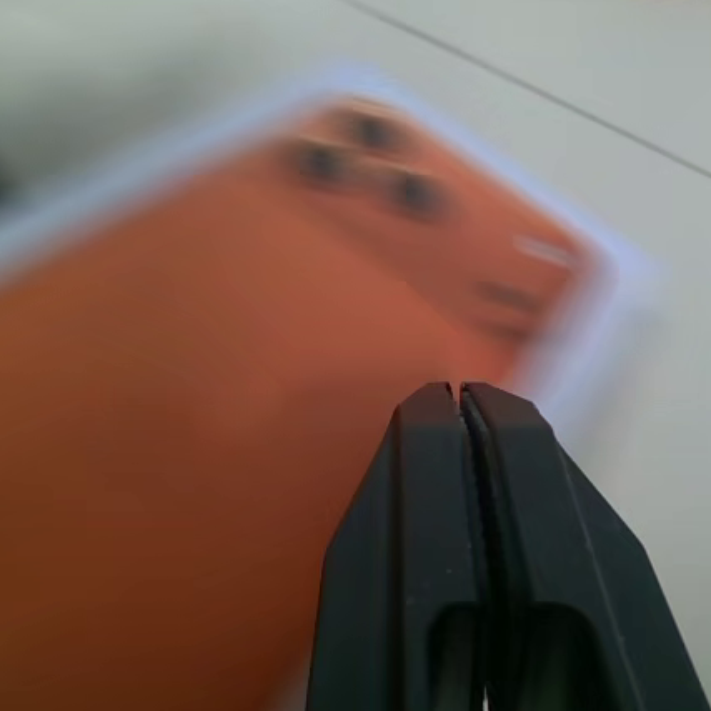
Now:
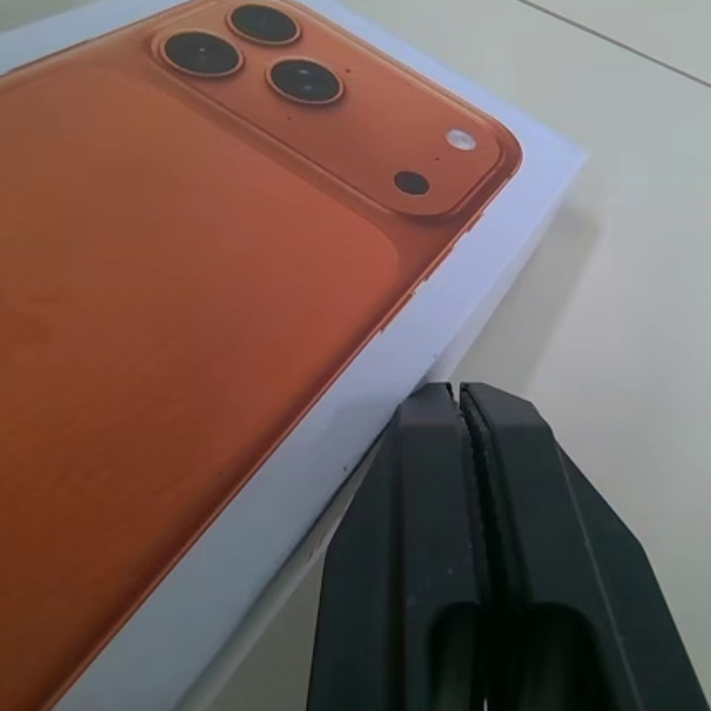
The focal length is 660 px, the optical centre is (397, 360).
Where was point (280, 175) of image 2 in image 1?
[377, 275]
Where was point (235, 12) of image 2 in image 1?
[331, 121]
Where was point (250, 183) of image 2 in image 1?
[353, 282]
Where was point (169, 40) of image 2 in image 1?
[277, 148]
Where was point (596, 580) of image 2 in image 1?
on the gripper
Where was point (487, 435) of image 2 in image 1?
on the gripper
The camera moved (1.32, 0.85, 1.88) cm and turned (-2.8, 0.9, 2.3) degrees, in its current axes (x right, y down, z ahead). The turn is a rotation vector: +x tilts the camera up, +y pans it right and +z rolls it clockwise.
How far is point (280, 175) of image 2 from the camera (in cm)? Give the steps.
Same point in image 1: (377, 275)
Lens distortion: small
Corrected for the turn = (377, 275) rotated by (2.8, -0.9, -2.3) degrees = (362, 243)
Parallax in x = 362 - 280 = 82 px
Pixels from centre = 362 - 397 = -35 px
Depth = (focal length * move right - pixels from centre * move ahead) / parallax = (660 * 1.32 - (-35) * 1.88) / 82 = (871.2 - (-65.8)) / 82 = 937 / 82 = 11.4 cm
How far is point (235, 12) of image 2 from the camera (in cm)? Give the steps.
Same point in image 1: (331, 121)
Lens distortion: small
Corrected for the turn = (331, 121) rotated by (2.8, -0.9, -2.3) degrees = (309, 86)
Parallax in x = 309 - 235 = 74 px
Pixels from centre = 309 - 397 = -88 px
Depth = (focal length * move right - pixels from centre * move ahead) / parallax = (660 * 1.32 - (-88) * 1.88) / 74 = (871.2 - (-165.44)) / 74 = 1036.64 / 74 = 14.0 cm
